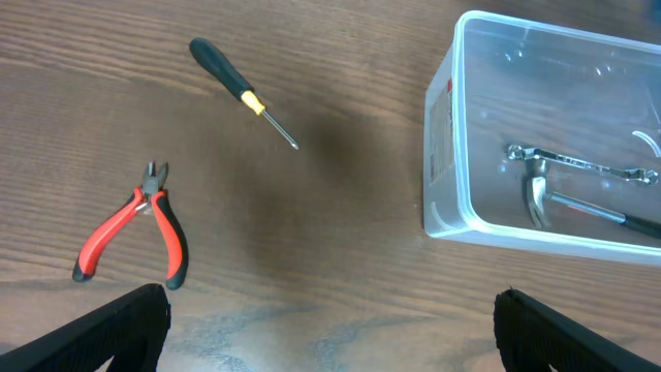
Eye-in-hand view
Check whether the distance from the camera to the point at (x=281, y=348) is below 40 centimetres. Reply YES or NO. YES.
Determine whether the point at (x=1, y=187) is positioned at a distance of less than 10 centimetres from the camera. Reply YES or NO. NO.
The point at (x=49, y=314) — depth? From the viewpoint of this photo, the point at (x=49, y=314) is 25.2 centimetres away.
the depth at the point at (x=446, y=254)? As far as I can tell, the point at (x=446, y=254) is 30.9 centimetres from the camera.
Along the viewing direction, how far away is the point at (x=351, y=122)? The z-distance from the camera to the point at (x=351, y=122) is 33.8 centimetres.
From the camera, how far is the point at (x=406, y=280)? The camera is separated from the point at (x=406, y=280) by 29.7 centimetres.
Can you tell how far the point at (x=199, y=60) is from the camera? The depth of the point at (x=199, y=60) is 33.2 centimetres.
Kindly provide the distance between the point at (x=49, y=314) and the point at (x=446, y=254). A straight line from the point at (x=49, y=314) to the point at (x=446, y=254) would be 32.7 centimetres long.
